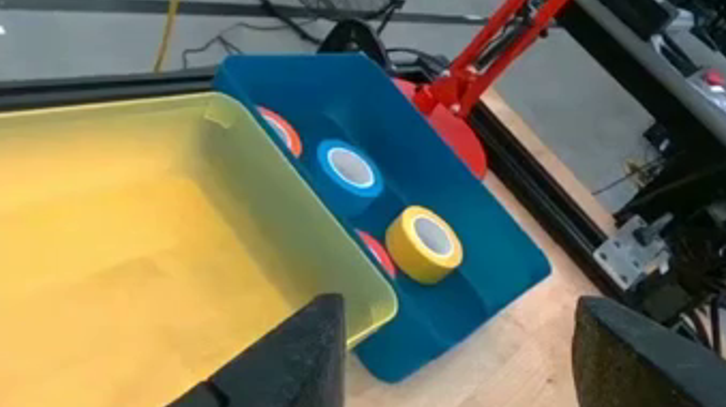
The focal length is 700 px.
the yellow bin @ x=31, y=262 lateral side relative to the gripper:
left
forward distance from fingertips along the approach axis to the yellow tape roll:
40 cm
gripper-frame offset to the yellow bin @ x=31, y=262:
left by 20 cm, down by 10 cm and forward by 23 cm
